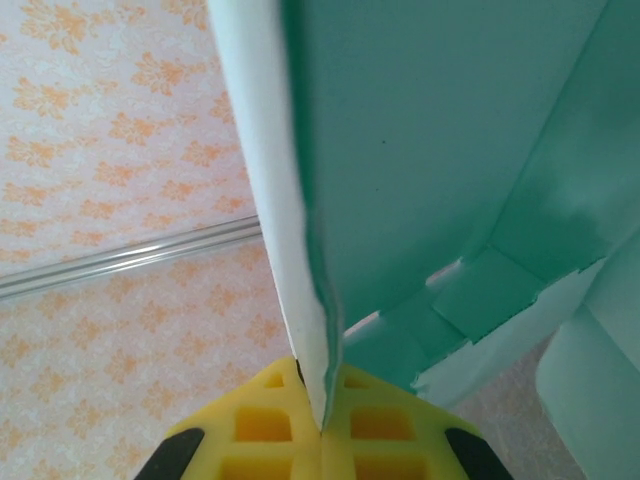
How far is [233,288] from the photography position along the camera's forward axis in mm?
708

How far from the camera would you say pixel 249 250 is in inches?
29.04

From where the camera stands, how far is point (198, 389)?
2.094 feet

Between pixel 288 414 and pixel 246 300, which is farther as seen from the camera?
pixel 246 300

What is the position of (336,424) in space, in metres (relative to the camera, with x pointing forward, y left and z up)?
(0.064, -0.002, -0.031)

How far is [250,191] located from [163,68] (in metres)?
0.271

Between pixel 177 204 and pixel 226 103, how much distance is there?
232 millimetres

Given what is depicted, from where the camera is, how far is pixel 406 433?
0.068 metres

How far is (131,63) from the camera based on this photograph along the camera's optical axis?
39.9 cm

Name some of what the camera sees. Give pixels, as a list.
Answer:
- doubled box wall (300,200)

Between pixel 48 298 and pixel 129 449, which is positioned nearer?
pixel 129 449

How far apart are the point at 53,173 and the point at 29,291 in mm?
327

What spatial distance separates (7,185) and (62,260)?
0.753 ft

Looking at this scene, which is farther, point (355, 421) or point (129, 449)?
point (129, 449)

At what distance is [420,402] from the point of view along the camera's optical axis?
0.071 meters

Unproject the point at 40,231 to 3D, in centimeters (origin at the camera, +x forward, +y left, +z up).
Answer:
(61.2, 44.8, 0.8)

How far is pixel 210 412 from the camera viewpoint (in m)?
0.068

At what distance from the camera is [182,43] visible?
1.287 ft
